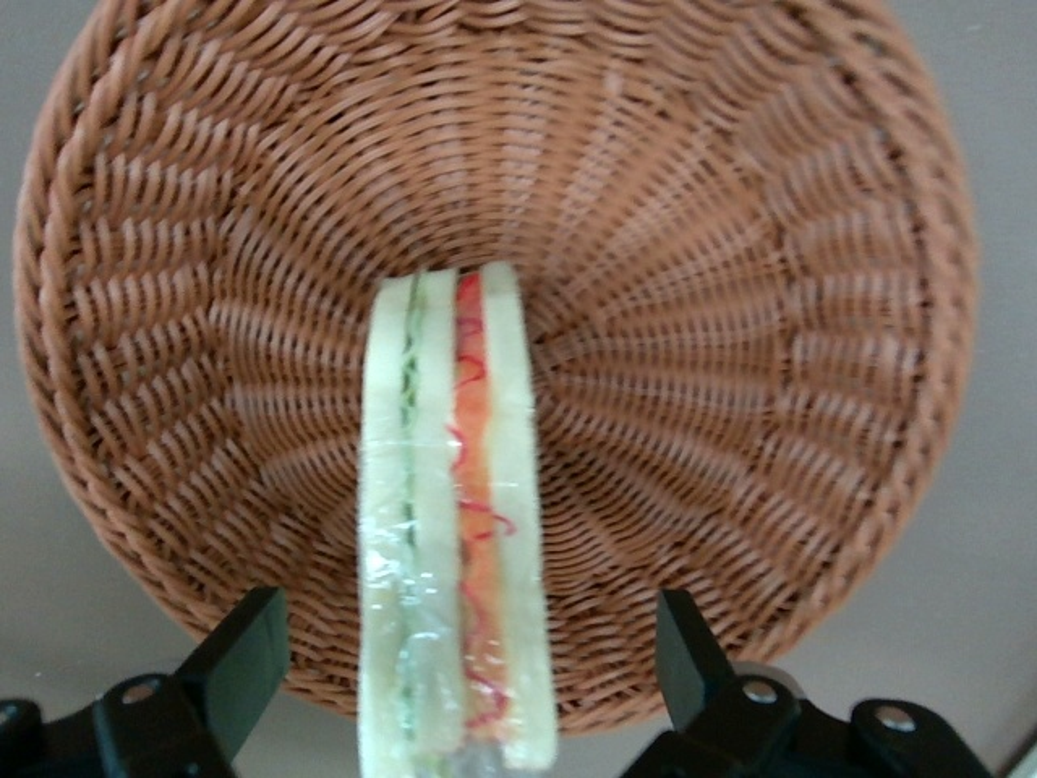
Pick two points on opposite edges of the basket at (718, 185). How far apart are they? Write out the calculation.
Physical size ~ 29.2 cm
Opposite edges: (26, 367), (966, 367)
Size in pixels = 966 - 26 = 940 px
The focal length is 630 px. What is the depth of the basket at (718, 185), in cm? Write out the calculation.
Depth = focal length * physical size / size in pixels = 630 * 29.2 / 940 = 19.6 cm
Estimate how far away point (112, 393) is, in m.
0.211
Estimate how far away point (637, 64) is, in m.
0.203
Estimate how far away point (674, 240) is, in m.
0.222
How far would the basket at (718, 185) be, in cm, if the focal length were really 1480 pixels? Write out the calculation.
Depth = focal length * physical size / size in pixels = 1480 * 29.2 / 940 = 46.0 cm
